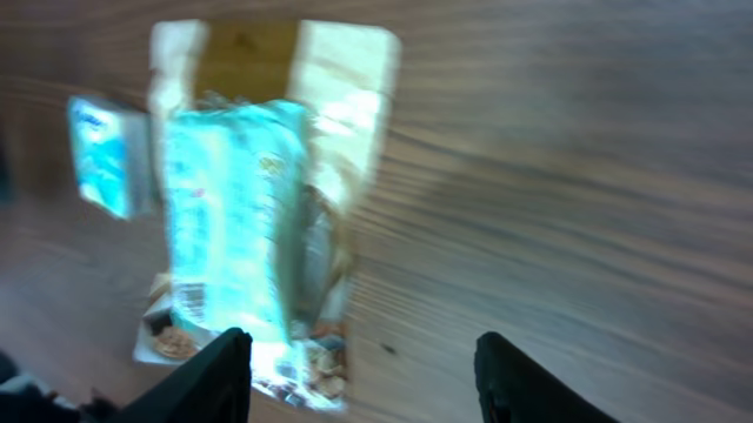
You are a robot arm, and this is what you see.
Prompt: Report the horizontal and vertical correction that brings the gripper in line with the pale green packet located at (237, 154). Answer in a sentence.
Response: Before approaching the pale green packet located at (237, 154), the arm must first move 6.4 centimeters to the left and 2.1 centimeters up.

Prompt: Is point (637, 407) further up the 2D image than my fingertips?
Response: No.

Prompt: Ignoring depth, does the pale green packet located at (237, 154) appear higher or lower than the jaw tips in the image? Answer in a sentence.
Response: The pale green packet located at (237, 154) is higher in the image.

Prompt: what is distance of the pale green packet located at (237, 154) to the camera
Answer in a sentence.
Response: Measured from the camera, the pale green packet located at (237, 154) is 17.9 centimeters away.

